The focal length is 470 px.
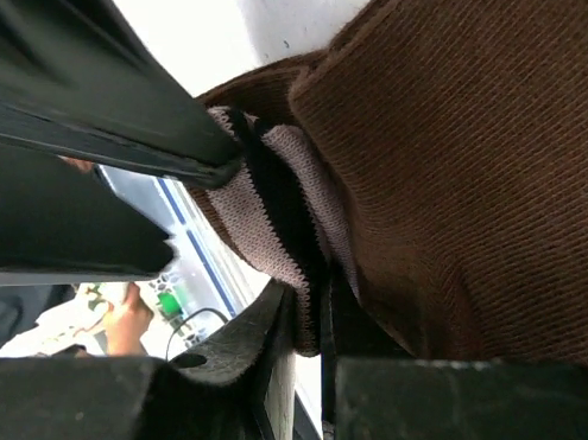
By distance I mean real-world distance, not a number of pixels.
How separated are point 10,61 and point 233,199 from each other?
5.6cm

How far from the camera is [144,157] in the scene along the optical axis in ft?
0.285

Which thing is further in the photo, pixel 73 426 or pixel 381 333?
pixel 381 333

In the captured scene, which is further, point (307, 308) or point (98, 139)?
point (307, 308)

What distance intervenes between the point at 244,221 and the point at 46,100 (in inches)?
2.15

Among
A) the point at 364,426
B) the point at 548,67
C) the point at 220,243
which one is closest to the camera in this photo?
the point at 364,426

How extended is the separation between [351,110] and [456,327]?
0.051 meters

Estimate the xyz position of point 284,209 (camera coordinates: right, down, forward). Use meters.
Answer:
(-0.002, -0.003, 0.119)

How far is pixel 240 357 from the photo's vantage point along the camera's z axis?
0.077 metres

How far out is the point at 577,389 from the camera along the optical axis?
0.031 metres

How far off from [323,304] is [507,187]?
51 mm

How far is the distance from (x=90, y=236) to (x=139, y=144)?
0.041 m

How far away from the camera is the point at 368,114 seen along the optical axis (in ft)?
0.291

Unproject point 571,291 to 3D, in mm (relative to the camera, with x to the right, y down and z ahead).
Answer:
(44, 11, 71)

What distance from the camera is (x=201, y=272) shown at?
386mm

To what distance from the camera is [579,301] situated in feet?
0.233

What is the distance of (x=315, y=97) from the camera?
0.305 feet

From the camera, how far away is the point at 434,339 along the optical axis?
108 millimetres

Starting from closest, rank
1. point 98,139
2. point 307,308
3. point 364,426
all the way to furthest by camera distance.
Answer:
point 364,426 → point 98,139 → point 307,308

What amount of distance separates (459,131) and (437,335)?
0.051m

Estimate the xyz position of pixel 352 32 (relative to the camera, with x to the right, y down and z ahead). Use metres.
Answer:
(0.011, -0.034, 0.083)

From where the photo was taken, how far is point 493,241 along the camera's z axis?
79 millimetres

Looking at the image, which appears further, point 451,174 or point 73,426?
point 451,174
